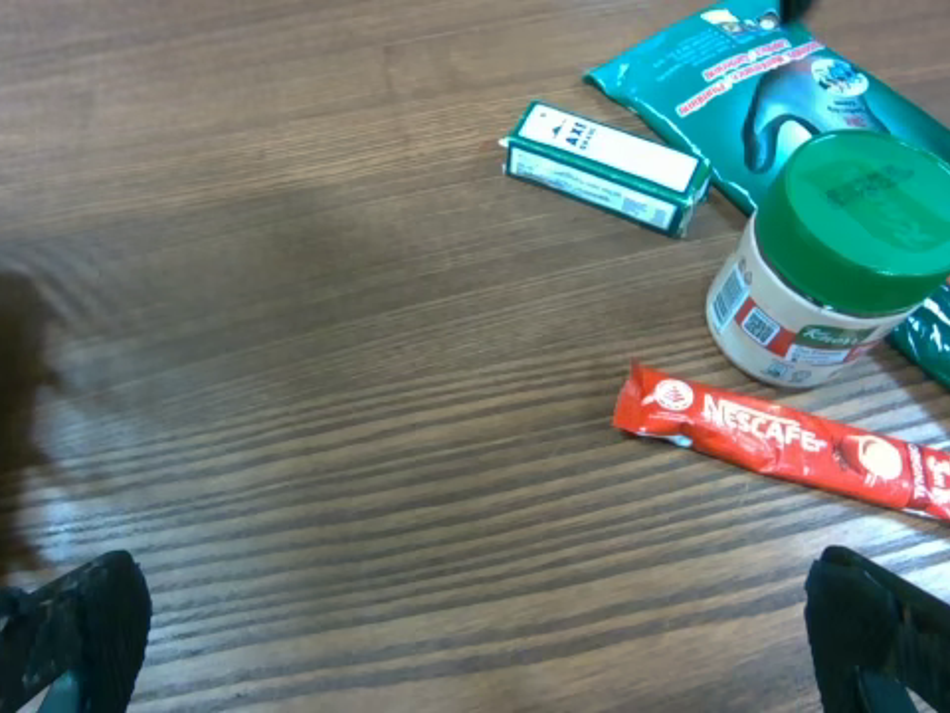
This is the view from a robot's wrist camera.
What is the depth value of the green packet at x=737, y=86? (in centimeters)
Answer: around 34.1 cm
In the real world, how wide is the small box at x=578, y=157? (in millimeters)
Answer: around 37 mm
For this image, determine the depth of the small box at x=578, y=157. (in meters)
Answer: around 0.300 m
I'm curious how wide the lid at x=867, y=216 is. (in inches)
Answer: around 2.4 in
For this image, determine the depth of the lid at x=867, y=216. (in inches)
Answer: around 8.3 in
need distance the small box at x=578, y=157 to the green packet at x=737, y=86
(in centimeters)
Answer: around 11.2 cm
